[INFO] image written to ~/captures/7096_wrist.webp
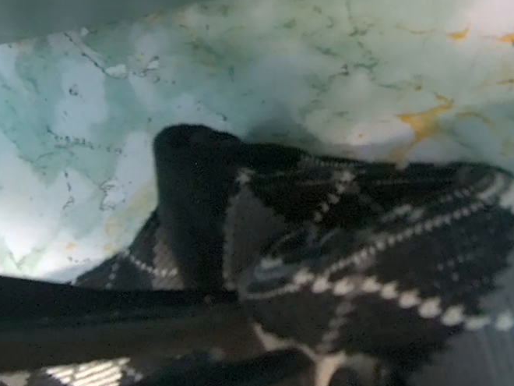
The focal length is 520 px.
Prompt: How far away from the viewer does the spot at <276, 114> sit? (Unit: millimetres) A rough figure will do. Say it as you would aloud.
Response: one hundred thirty millimetres

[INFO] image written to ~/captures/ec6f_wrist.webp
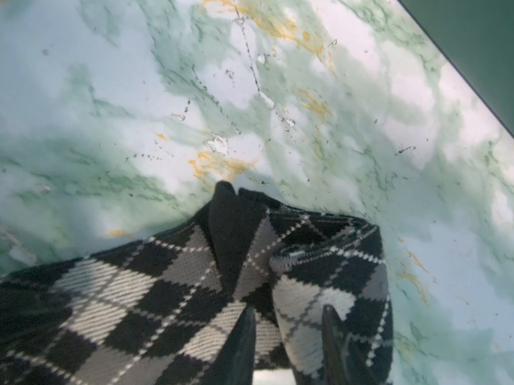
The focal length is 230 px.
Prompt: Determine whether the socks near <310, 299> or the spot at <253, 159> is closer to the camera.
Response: the socks near <310, 299>

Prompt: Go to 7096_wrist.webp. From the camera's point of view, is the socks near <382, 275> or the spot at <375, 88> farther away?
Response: the spot at <375, 88>

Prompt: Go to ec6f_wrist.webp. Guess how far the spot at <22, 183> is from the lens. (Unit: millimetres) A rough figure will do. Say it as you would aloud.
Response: one hundred twenty-five millimetres

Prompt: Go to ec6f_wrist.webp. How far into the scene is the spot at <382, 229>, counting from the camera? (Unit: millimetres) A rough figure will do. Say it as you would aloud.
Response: one hundred thirty millimetres

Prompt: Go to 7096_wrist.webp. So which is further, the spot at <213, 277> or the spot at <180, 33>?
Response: the spot at <180, 33>

